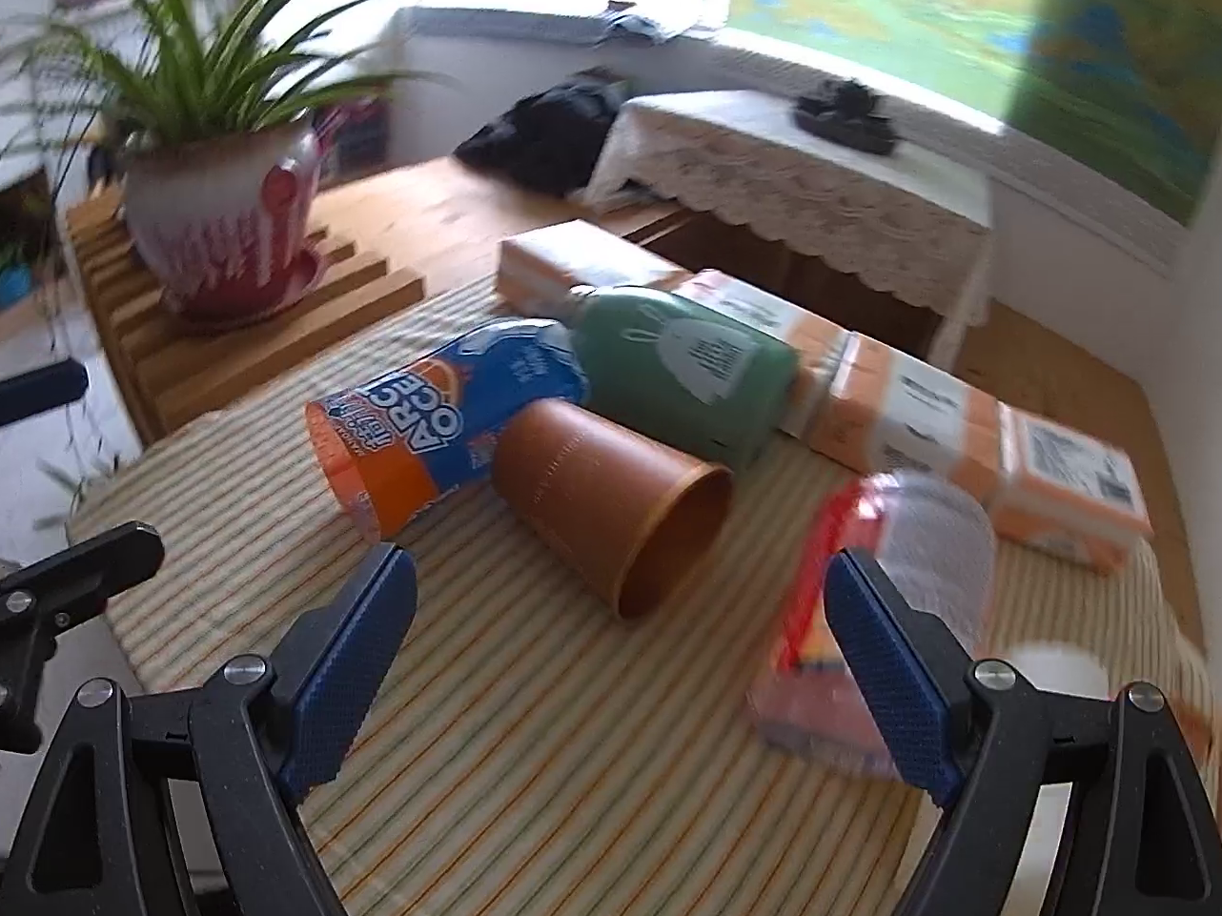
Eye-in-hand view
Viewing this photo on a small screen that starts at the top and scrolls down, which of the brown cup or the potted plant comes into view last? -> the brown cup
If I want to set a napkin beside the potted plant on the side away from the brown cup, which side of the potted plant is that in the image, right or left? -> left
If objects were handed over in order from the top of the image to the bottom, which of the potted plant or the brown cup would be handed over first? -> the potted plant
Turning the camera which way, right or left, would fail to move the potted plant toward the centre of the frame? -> right
